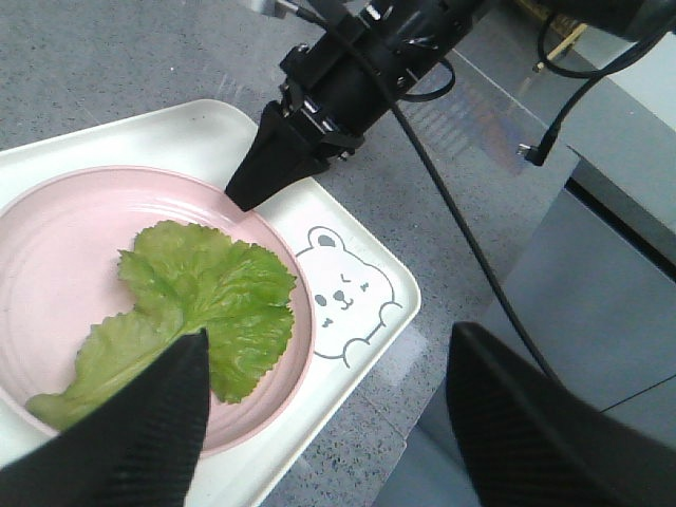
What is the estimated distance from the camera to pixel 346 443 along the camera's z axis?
331mm

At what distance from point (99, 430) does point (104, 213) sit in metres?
0.30

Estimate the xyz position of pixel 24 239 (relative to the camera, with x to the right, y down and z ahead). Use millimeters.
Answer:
(-180, 4, 317)

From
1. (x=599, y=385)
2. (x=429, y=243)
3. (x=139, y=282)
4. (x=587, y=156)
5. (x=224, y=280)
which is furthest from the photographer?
(x=599, y=385)

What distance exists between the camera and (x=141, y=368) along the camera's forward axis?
27.2 cm

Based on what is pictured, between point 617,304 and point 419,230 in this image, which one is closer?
point 419,230

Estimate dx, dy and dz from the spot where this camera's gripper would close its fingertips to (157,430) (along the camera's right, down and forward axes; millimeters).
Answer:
(-27, 2, -35)

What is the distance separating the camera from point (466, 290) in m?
0.49

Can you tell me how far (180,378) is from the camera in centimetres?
9.6

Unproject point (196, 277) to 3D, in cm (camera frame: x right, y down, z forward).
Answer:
(-7.8, 2.8, 32.1)

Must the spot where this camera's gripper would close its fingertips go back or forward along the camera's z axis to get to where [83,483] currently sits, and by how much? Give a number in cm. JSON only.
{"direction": "back", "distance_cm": 5.6}

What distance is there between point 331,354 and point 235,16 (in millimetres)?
449

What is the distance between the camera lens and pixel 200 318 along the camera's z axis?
30.6 centimetres

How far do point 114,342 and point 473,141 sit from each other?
0.56m

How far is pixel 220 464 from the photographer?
286 mm

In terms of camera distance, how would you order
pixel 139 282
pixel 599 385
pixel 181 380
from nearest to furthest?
pixel 181 380
pixel 139 282
pixel 599 385

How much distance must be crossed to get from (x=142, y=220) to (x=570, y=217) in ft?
2.56

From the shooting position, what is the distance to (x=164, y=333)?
28.7 cm

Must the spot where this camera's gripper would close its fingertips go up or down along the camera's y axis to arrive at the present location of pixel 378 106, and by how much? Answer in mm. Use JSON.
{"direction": "up", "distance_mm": 109}

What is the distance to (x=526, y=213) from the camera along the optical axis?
0.64m

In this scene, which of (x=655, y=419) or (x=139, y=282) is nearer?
(x=139, y=282)

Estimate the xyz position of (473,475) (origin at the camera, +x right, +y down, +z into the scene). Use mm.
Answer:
(30, 49, 105)

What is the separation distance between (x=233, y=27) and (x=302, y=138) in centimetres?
35.6

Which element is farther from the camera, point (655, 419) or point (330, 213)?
point (655, 419)

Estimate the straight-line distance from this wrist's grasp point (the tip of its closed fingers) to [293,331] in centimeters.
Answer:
22.4

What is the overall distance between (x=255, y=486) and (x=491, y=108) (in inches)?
26.76

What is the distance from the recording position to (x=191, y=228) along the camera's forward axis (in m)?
0.34
